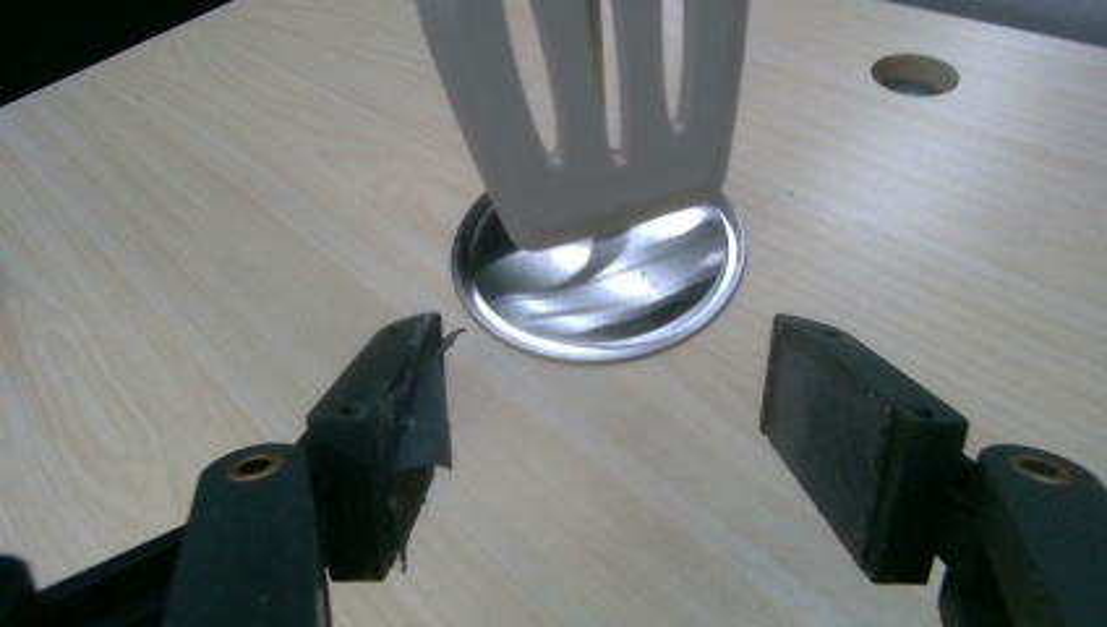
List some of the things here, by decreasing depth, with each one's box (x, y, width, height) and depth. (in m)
round silver metal lid: [452, 196, 295, 167]; 0.268 m
white slotted spatula: [418, 0, 329, 251]; 0.141 m

